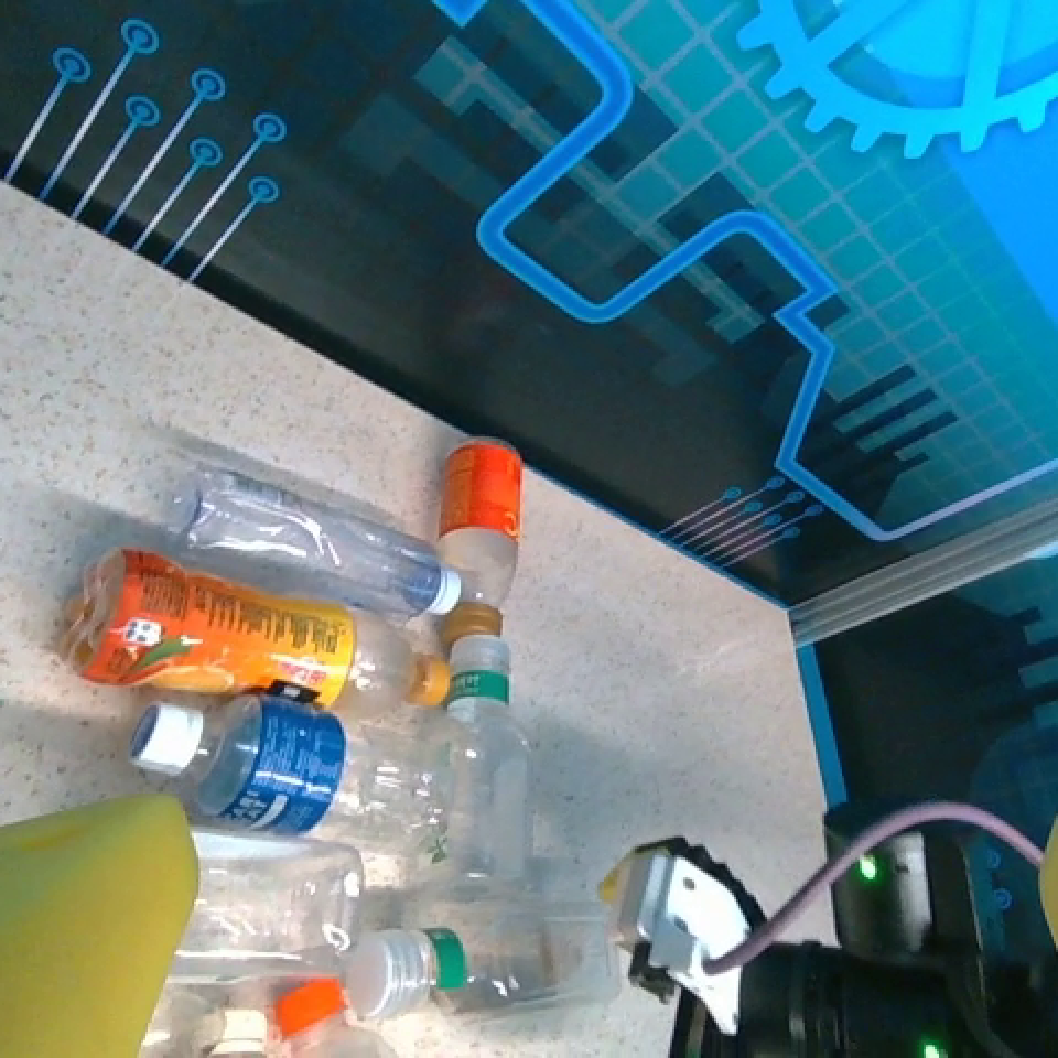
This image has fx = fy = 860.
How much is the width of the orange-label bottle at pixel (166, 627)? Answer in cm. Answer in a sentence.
A grasp on the orange-label bottle at pixel (166, 627) requires a jaw opening of about 5.5 centimetres.
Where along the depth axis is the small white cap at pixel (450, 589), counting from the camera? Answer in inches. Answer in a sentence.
The range from the camera to the small white cap at pixel (450, 589) is 22.3 inches.
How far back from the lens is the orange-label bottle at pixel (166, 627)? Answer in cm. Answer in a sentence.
The orange-label bottle at pixel (166, 627) sits 39.0 centimetres from the camera.
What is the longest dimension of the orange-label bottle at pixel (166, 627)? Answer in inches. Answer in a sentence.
The length of the orange-label bottle at pixel (166, 627) is about 5.1 inches.
